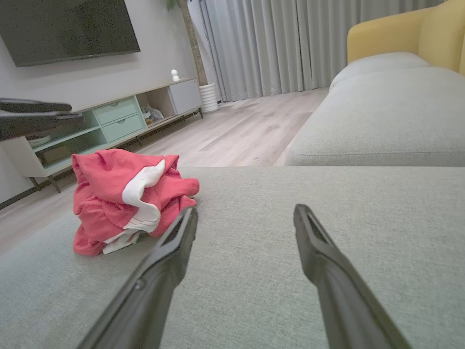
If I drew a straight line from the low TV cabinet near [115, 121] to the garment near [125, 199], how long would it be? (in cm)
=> The distance of the low TV cabinet near [115, 121] from the garment near [125, 199] is about 218.1cm.
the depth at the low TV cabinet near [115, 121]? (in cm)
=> The low TV cabinet near [115, 121] appears at a camera distance of 208.7cm.
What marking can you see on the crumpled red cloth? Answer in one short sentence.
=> It has a white band across it.
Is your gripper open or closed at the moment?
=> It is open
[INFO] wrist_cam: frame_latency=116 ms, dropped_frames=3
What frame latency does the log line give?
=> 116 ms
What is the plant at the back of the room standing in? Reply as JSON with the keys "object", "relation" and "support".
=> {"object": "plant", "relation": "in", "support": "white pot"}
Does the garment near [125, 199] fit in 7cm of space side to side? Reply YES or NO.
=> NO
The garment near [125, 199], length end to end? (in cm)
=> Along its longest axis, the garment near [125, 199] measures 16.1cm.
